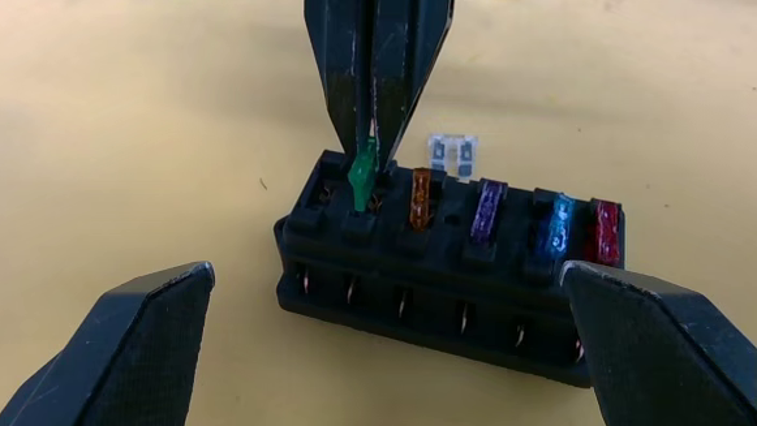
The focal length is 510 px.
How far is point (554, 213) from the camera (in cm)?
13.7
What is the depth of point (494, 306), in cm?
13.4
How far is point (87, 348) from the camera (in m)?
0.065
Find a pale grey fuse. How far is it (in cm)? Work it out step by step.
Position in the image: (454, 155)
Endpoints: (429, 157), (474, 157)
Size in pixels = 474 − 429 = 45 px
Real size ≈ 1.7 cm
Depth = focal length × real size ÷ size in pixels = 510 × 1.7 ÷ 45 = 19.3 cm
